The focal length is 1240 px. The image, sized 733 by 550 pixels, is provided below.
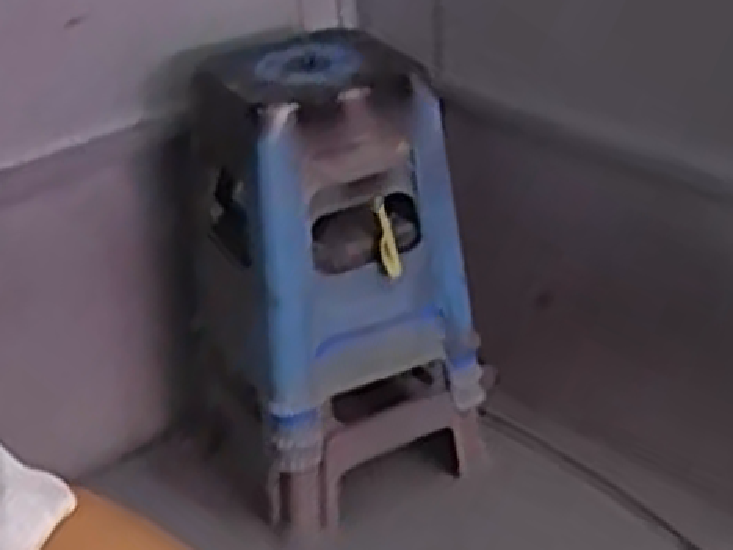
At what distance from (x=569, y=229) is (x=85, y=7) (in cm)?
69.0

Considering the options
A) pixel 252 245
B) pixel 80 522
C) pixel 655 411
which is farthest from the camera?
pixel 655 411

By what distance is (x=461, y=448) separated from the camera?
1877 mm

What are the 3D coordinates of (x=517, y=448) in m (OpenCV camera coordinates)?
(0.234, 0.269, 1.918)

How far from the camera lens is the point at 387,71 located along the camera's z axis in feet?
4.839

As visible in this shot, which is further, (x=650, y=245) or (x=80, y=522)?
(x=650, y=245)

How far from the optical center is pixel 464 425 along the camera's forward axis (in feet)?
6.163

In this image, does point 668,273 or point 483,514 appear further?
point 483,514

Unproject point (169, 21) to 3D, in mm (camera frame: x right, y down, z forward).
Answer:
(-251, -325, 1607)

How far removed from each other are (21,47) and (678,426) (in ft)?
3.432

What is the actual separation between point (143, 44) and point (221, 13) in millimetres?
110

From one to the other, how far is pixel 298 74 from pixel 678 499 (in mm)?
847

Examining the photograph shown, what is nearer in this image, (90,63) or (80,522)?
(80,522)

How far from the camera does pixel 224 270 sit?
1.657 metres

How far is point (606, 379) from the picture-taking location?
1.798 meters

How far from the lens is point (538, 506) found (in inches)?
72.14

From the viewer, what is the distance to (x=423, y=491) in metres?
1.878

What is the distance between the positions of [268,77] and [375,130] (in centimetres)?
14.2

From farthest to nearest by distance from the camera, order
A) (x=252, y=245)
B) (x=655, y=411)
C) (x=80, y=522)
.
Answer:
(x=655, y=411) > (x=252, y=245) > (x=80, y=522)

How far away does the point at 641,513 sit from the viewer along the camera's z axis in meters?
1.795

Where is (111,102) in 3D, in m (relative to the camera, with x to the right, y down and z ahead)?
(-0.333, -0.226, 1.655)

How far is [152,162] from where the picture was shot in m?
1.680

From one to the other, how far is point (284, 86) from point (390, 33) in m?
0.262
